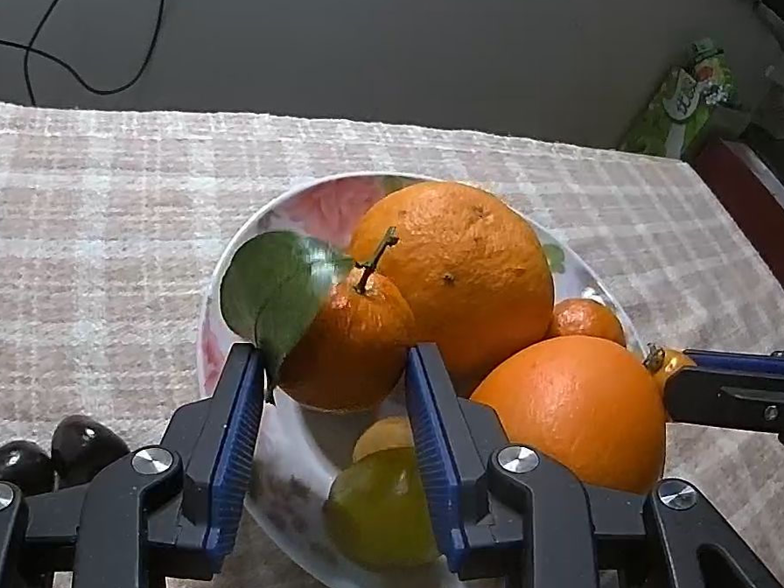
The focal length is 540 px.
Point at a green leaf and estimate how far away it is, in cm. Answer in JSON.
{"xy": [280, 276], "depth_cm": 11.1}
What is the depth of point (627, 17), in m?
0.680
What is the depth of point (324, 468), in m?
0.152
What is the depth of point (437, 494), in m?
0.082
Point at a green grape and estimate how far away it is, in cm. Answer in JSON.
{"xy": [377, 509], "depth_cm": 11.5}
